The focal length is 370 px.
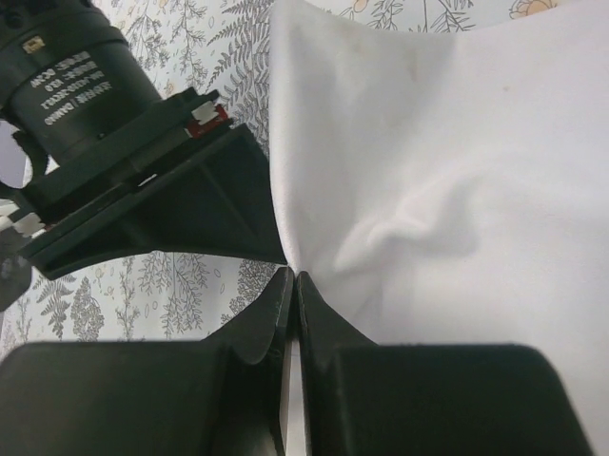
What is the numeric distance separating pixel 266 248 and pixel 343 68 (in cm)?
11.2

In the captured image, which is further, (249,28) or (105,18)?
(249,28)

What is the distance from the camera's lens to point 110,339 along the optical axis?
0.33 metres

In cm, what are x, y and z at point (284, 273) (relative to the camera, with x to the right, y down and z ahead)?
(-0.5, 1.5, 13.8)

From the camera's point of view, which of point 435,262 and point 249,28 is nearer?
point 435,262

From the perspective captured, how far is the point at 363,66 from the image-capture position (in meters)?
0.21

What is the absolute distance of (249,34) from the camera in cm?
28.3

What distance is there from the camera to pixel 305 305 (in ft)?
0.34

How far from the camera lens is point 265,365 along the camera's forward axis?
42mm

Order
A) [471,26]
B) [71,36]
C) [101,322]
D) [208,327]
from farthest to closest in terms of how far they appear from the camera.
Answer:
[101,322] → [208,327] → [471,26] → [71,36]

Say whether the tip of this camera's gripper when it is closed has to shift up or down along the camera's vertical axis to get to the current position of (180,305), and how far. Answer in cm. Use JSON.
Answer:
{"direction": "down", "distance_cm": 3.9}

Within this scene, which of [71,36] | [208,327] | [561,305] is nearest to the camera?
[71,36]

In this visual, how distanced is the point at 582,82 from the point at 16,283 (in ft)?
0.95

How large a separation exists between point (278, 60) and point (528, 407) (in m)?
0.21

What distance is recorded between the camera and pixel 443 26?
0.20m

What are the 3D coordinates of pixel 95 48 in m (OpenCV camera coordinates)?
(-0.081, -0.073, 0.148)

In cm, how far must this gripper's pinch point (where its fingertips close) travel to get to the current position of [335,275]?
6.0

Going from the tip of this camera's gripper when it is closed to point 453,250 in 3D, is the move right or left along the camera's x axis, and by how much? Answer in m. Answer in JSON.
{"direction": "right", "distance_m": 0.082}

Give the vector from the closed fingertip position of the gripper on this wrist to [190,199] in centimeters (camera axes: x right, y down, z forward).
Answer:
(-4.6, -3.3, 1.9)

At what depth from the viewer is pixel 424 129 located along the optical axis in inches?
7.97

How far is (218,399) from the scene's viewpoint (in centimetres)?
3.3

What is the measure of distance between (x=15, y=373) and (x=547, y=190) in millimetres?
202

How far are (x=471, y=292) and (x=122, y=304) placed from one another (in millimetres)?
280

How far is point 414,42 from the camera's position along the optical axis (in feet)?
0.68

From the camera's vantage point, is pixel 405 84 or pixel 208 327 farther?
pixel 208 327

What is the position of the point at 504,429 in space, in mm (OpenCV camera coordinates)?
(17, 16, 29)

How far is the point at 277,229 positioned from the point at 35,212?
0.327ft
